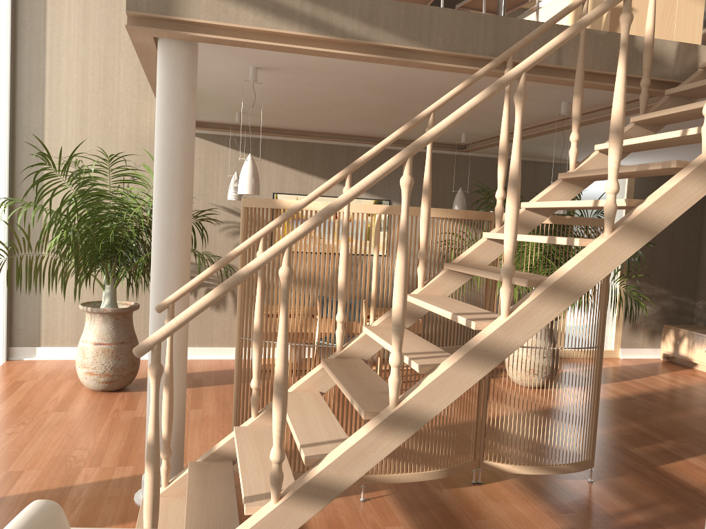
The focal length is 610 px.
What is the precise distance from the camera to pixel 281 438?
7.02 ft

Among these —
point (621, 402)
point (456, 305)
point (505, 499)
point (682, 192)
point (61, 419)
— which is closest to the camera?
point (682, 192)

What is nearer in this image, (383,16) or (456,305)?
(456,305)

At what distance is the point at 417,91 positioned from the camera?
4281 mm

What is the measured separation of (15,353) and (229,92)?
3545 mm

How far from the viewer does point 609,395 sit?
5.90 meters

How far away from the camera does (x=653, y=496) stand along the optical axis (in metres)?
3.65

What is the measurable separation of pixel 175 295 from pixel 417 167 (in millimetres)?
4472

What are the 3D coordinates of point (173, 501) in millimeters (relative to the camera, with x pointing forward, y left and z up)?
(2925, 859, -1133)

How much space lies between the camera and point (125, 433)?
13.8ft

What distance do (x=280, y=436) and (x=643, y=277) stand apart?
6850mm

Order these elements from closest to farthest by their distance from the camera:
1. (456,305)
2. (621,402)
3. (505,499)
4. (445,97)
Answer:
(456,305) → (445,97) → (505,499) → (621,402)

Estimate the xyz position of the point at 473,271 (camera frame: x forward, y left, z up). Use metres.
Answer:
(2.85, -0.56, -0.03)

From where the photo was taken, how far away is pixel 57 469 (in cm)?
359

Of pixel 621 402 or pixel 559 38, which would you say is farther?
pixel 621 402

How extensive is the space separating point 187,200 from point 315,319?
91 cm

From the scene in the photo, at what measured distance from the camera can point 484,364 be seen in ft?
7.49

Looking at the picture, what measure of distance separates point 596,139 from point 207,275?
4.06 meters

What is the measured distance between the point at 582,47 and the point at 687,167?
1.15 metres

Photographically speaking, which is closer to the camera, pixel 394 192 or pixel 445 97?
pixel 445 97

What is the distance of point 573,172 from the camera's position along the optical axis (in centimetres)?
318

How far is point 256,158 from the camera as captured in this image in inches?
255

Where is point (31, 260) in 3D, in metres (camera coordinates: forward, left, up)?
(4.82, 2.54, 0.03)
